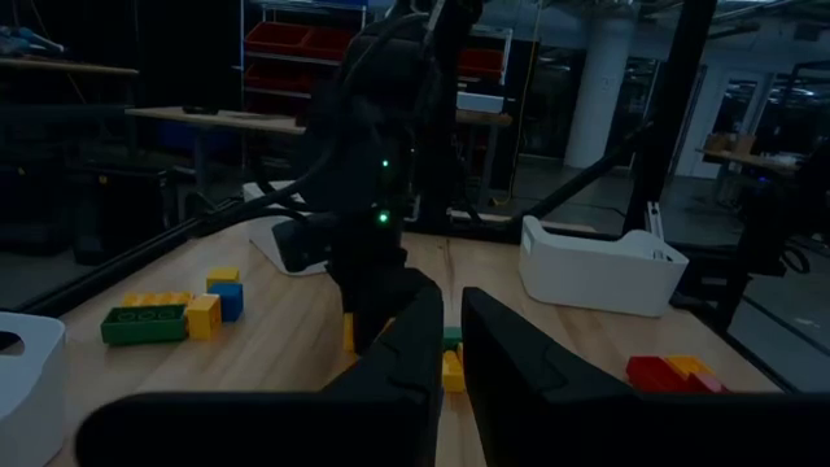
Question: Distance of the blue cube at (228, 291) relative to the red block at (652, 375) (mm)? Tell me briefly.
Answer: Between the red block at (652, 375) and the blue cube at (228, 291), the distance is 418mm.

Question: What's the camera's distance to the blue cube at (228, 291) (mm)? Tell me briefly.
Answer: From the lens, the blue cube at (228, 291) is about 430mm away.

Question: Could you tell me whether the green block at (136, 324) would fit into a gap 73mm wide?
Answer: yes

